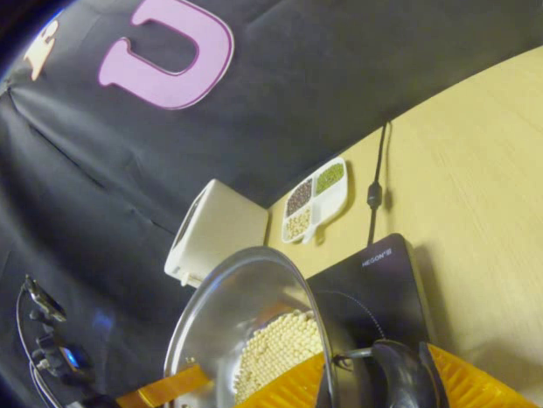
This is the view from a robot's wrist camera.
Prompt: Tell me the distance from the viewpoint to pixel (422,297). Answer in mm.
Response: About 190 mm from the camera.

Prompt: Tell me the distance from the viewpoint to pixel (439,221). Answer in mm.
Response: About 271 mm from the camera.

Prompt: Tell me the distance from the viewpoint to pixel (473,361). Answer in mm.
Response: About 150 mm from the camera.

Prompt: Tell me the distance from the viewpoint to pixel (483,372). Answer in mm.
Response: About 72 mm from the camera.

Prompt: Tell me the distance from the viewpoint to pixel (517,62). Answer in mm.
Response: About 302 mm from the camera.

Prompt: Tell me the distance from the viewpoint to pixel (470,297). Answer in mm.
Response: About 189 mm from the camera.

